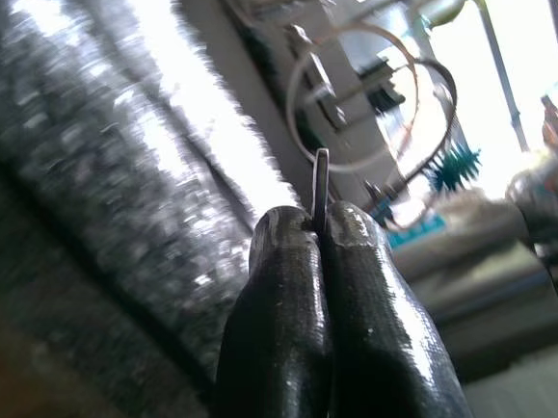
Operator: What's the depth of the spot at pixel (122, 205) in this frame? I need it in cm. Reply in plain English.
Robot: I'd say 11.3 centimetres.
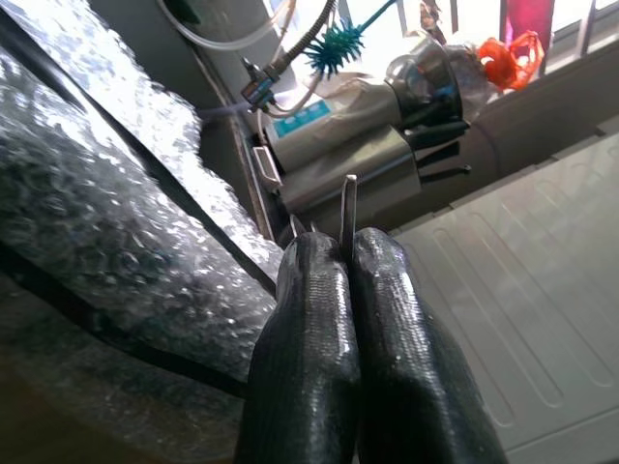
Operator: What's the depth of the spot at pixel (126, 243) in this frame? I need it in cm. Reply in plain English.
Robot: I'd say 14.9 centimetres.
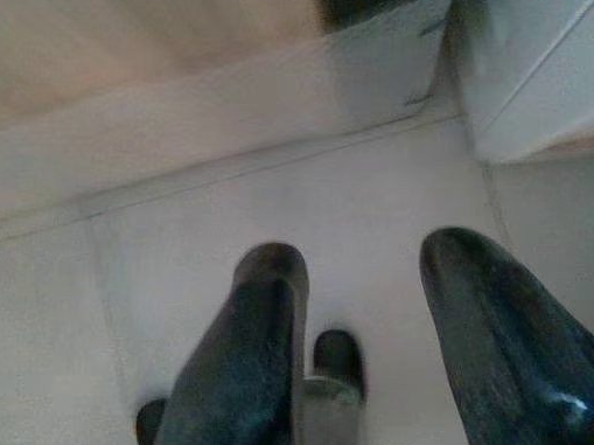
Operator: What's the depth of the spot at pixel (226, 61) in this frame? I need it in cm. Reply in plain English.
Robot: I'd say 42.8 centimetres.
